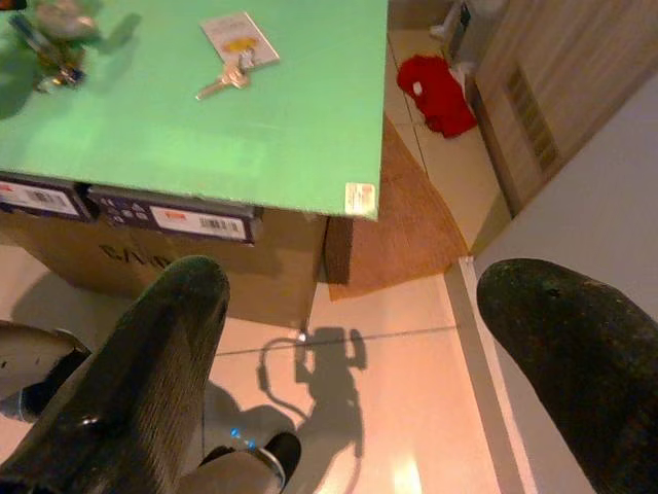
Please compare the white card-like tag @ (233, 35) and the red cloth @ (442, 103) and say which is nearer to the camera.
The white card-like tag sits closer.

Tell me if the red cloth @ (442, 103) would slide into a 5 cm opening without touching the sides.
No.

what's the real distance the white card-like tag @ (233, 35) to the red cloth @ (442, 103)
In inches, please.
About 28 in apart.

